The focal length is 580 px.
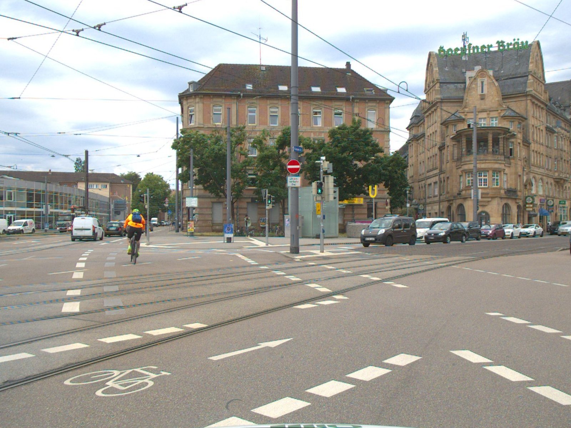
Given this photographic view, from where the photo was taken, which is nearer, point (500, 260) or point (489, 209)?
point (500, 260)

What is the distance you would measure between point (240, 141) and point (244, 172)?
3.11 meters

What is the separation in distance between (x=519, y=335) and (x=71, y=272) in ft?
40.9

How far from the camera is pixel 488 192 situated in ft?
226

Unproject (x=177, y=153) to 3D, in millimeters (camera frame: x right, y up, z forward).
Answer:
(-10476, 5631, 56145)

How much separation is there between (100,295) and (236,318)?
3.89m

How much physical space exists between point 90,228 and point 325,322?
3789 centimetres

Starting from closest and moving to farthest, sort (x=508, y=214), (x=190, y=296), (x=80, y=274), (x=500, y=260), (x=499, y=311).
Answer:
(x=499, y=311) < (x=190, y=296) < (x=80, y=274) < (x=500, y=260) < (x=508, y=214)

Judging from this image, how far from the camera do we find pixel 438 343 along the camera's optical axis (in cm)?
699

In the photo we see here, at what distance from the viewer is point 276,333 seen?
741 cm

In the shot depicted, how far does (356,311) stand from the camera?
9.26 meters

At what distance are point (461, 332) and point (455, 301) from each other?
2.97 meters

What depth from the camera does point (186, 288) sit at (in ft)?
40.3

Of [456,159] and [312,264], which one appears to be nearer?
[312,264]

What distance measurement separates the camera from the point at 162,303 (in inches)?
391

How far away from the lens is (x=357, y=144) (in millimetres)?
58072

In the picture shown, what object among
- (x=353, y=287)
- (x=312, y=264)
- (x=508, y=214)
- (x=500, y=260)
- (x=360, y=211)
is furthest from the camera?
(x=508, y=214)

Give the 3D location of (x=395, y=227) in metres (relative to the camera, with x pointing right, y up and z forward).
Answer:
(6.49, -0.72, 33.81)

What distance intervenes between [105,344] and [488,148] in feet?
225

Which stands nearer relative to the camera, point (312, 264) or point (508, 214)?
point (312, 264)

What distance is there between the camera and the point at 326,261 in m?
20.8

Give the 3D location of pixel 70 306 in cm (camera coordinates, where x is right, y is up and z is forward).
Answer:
(-355, -146, 953)

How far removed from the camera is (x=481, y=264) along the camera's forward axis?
19.4 metres
